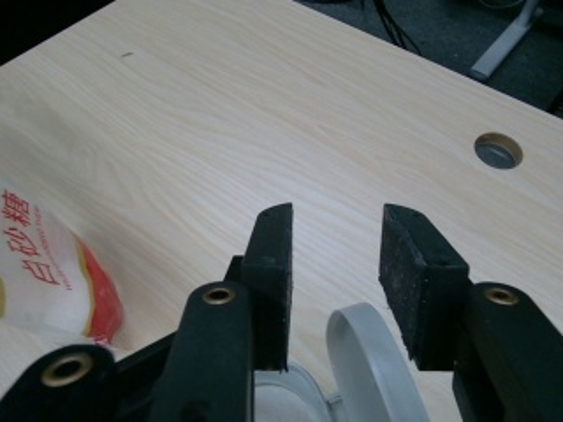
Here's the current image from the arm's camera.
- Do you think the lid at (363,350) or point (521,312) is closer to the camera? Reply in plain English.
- Pretty sure it's point (521,312).
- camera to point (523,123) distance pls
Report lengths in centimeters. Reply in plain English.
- That's 39.9 centimeters.
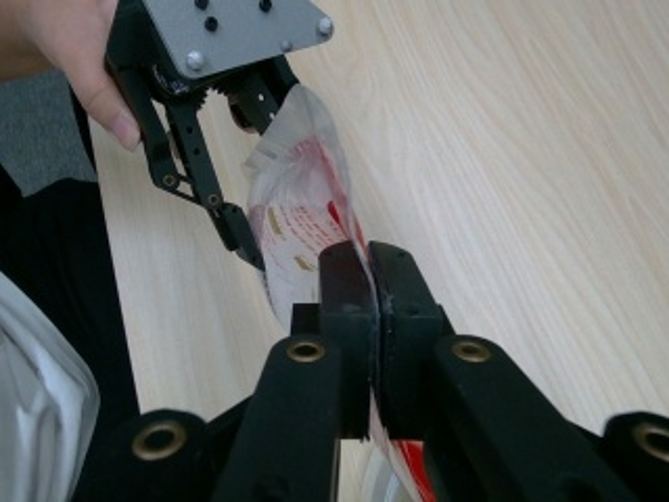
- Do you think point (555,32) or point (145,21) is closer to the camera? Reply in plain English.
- Pretty sure it's point (145,21).
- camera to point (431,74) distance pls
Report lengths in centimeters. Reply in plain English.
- That's 42.6 centimeters.
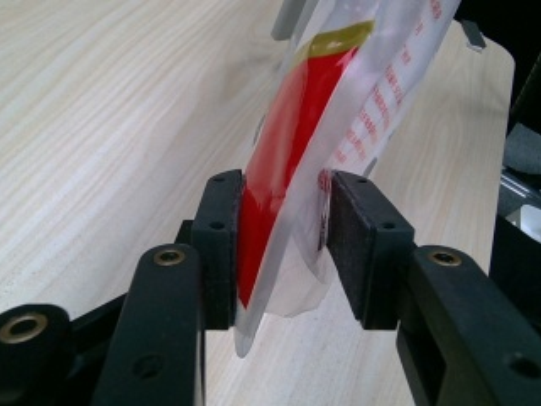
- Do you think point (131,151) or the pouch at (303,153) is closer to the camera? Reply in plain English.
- Pretty sure it's the pouch at (303,153).
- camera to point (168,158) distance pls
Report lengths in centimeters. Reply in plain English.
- That's 25.3 centimeters.
